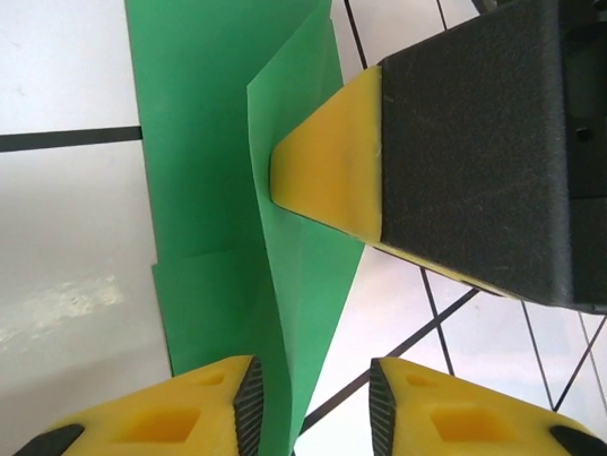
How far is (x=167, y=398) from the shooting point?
0.242ft

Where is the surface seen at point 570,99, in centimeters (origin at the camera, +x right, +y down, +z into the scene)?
(5.5, -2.6, 8.9)

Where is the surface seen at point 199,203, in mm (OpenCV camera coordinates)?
(-31, -7, 133)

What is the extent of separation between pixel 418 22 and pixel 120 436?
0.255m

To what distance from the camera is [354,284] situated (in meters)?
0.175

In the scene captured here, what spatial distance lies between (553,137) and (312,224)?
9.9 cm

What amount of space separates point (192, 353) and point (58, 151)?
6.3cm

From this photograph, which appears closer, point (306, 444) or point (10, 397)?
point (10, 397)

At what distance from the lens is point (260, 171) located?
4.55 inches

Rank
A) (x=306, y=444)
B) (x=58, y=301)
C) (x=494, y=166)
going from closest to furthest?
(x=494, y=166) < (x=58, y=301) < (x=306, y=444)

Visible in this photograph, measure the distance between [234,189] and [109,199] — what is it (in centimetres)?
3.9

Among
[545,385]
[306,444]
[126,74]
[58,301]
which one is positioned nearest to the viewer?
[58,301]

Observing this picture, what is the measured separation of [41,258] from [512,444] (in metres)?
0.101

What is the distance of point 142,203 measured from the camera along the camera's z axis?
0.122 meters

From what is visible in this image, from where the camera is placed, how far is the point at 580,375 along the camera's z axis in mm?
331

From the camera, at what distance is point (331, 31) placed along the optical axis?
191 millimetres

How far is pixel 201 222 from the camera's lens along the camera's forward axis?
133mm

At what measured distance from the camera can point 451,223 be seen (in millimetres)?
81

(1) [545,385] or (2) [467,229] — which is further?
(1) [545,385]

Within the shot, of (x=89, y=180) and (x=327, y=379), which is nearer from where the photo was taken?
(x=89, y=180)

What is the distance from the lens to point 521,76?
75 millimetres

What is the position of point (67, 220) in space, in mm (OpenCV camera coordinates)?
(-57, -2, 108)

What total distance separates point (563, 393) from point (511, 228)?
28.9cm
